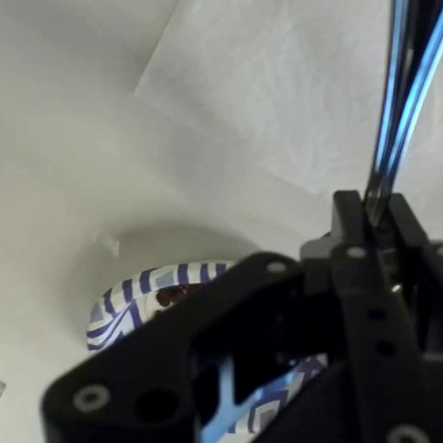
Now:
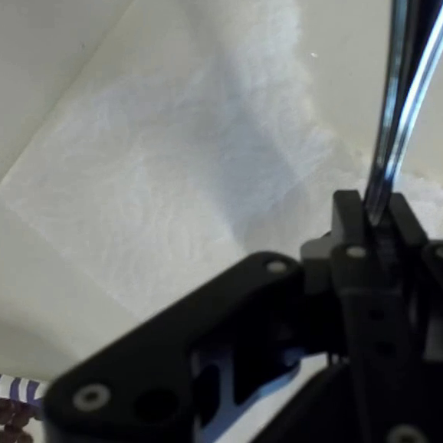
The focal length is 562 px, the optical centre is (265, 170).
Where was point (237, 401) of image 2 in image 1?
on the gripper
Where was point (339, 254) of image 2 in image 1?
on the gripper
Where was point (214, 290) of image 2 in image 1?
on the gripper
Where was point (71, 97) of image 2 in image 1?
out of view
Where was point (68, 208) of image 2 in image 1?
[216, 94]
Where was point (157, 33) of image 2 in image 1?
out of view
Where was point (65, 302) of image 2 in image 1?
[225, 186]
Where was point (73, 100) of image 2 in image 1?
out of view
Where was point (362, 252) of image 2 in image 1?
on the gripper
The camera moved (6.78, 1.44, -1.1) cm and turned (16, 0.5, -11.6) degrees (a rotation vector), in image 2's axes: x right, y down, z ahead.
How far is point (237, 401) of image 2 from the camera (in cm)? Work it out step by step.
In image 1: it moves with the camera, so can't triangulate
Depth by eye ≈ 11.1 cm
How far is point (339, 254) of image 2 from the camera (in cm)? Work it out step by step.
In image 1: it moves with the camera, so can't triangulate
Depth by eye ≈ 12.8 cm
